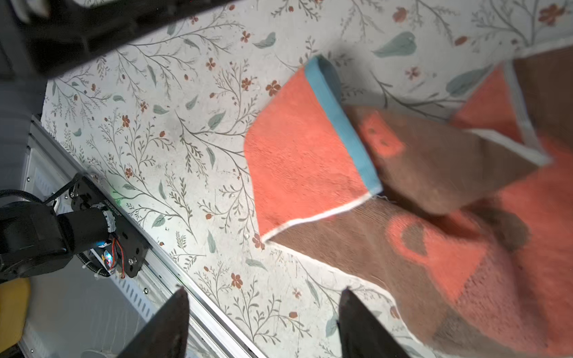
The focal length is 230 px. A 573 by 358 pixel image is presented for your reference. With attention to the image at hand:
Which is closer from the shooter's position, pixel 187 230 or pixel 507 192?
pixel 507 192

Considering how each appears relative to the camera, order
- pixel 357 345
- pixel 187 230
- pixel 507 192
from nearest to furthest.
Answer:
pixel 357 345 < pixel 507 192 < pixel 187 230

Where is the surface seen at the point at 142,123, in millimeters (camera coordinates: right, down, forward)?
(-220, -79, 327)

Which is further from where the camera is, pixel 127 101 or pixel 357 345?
pixel 127 101

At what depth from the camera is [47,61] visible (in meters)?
0.06

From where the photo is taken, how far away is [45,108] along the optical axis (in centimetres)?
41.5

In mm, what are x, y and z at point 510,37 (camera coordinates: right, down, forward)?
(169, -101, 188)

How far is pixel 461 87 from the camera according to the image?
201 mm

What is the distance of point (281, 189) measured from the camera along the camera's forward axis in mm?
235

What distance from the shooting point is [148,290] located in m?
0.35

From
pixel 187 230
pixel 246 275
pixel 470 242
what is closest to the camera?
pixel 470 242

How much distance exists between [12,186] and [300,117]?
70.6 centimetres

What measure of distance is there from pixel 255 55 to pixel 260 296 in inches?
10.65

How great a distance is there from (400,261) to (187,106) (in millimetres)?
290

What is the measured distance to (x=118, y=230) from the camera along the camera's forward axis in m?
0.36

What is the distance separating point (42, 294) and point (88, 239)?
0.35 meters

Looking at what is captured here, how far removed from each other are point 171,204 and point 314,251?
0.21m

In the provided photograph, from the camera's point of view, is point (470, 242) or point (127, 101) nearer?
point (470, 242)

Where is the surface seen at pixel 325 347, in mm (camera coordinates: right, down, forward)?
(41, 175, 265)

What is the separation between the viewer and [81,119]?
0.38 m

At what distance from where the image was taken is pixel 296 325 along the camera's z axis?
0.27m

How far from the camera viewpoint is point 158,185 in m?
0.33

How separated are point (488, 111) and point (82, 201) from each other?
55.1 centimetres
